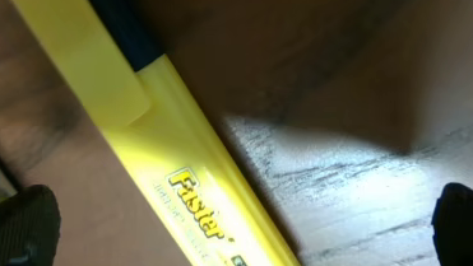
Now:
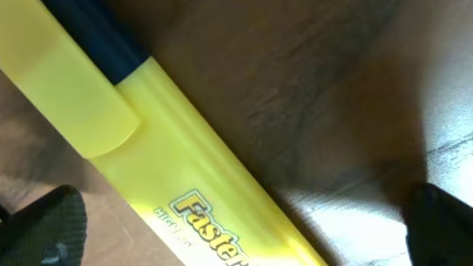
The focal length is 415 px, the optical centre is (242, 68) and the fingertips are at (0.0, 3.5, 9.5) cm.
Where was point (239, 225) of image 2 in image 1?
[220, 202]
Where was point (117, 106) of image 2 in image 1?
[135, 89]
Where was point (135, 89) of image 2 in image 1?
[150, 77]
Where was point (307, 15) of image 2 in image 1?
[294, 36]
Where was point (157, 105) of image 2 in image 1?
[166, 92]
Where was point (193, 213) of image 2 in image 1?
[183, 186]
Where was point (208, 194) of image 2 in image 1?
[198, 171]
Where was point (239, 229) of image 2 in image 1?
[220, 205]
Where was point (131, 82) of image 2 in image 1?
[148, 71]
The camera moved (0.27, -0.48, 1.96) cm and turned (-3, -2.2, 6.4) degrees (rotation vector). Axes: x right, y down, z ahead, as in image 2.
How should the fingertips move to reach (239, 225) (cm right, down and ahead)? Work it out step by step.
Same point in image 1: (220, 202)
Lens distortion: small
Corrected for the turn = (220, 202) rotated by (3, 2.2, -6.4) degrees = (250, 179)
Disparity in y = 179 - 225 = -46 px
Pixels from centre = 179 - 68 = 111 px
Depth = (focal length * move down - pixels from centre * move ahead) / disparity = (415 * (-0.48) - 111 * 1.96) / (-46) = (-199.2 - 217.56) / (-46) = -416.76 / (-46) = 9.1 cm
Right of the camera = (x - centre x) * depth / focal length = (239 - 242) * 9.1 / 415 = -0.1 cm
Down from the camera = (y - centre y) * depth / focal length = (225 - 68) * 9.1 / 415 = 3.4 cm
From the fingertips = (right, down, depth) - fingertips = (-0.1, 3.4, 9.1) - (0.0, 3.5, 9.5) = (-0.1, -0.1, -0.4) cm
If I closed now, would that point be between the fingertips? yes
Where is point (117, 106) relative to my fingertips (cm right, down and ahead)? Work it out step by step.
Same point in image 1: (135, 89)
Lens distortion: small
Corrected for the turn = (135, 89) rotated by (3, 2.2, -6.4) degrees = (154, 78)
Disparity in x = 154 - 117 = 37 px
Pixels from centre = 154 - 242 = -88 px
Depth = (focal length * move right - pixels from centre * move ahead) / disparity = (415 * 0.27 - (-88) * 1.96) / 37 = (112.05 - (-172.48)) / 37 = 284.53 / 37 = 7.7 cm
Right of the camera = (x - centre x) * depth / focal length = (117 - 242) * 7.7 / 415 = -2.3 cm
Down from the camera = (y - centre y) * depth / focal length = (106 - 68) * 7.7 / 415 = 0.7 cm
From the fingertips = (right, down, depth) - fingertips = (-2.3, 0.7, 7.7) - (0.0, 3.5, 9.5) = (-2.3, -2.8, -1.8) cm
If I closed now, would that point be between the fingertips? no
